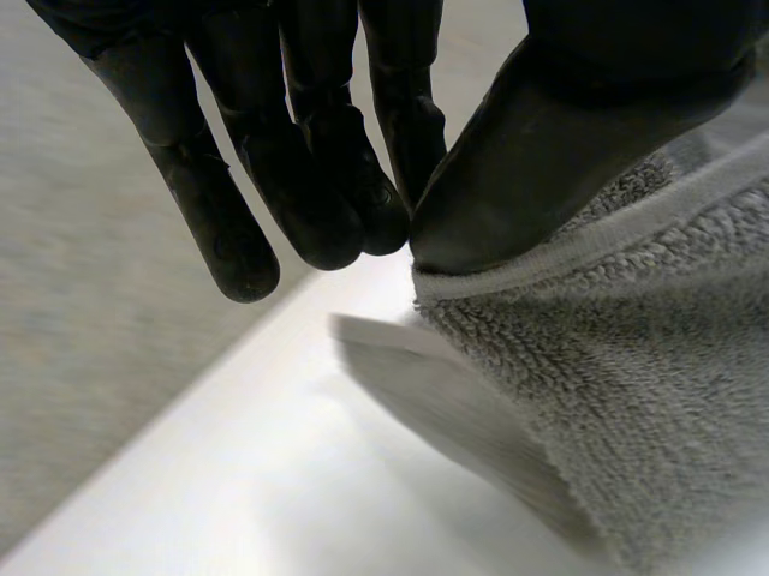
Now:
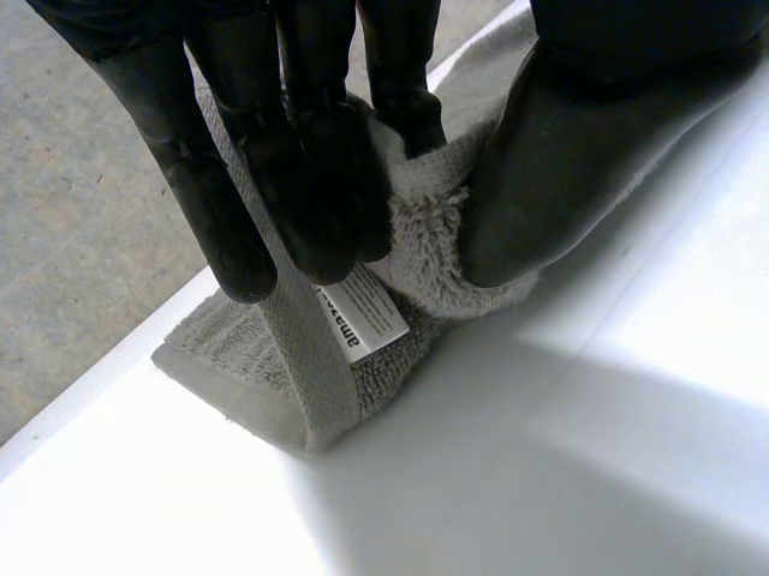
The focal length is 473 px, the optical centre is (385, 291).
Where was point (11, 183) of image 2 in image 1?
out of view
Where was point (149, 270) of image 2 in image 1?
[125, 400]
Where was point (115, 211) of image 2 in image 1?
[92, 343]
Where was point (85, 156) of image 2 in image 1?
[63, 289]
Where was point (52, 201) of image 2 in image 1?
[23, 337]
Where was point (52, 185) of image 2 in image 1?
[24, 321]
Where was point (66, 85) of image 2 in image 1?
[47, 220]
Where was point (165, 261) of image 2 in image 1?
[142, 389]
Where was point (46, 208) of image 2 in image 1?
[16, 345]
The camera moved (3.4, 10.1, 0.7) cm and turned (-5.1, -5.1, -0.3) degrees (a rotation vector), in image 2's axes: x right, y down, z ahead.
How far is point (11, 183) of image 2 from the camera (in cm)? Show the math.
Match in image 1: out of view, so can't triangulate
Depth ≈ 49.3 cm
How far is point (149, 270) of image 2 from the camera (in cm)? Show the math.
Match in image 1: (125, 400)
Lens distortion: small
Corrected for the turn = (125, 400) rotated by (5.1, 5.1, 0.3) degrees = (181, 352)
Shift in y = 352 - 270 = 82 px
Pixels from centre = 352 - 291 = 61 px
Depth = (focal length × move down - pixels from centre × move ahead) / shift = (473 × 10.1 - 61 × 0.7) / 82 = (4777.3 - 42.7) / 82 = 4734.6 / 82 = 57.7 cm
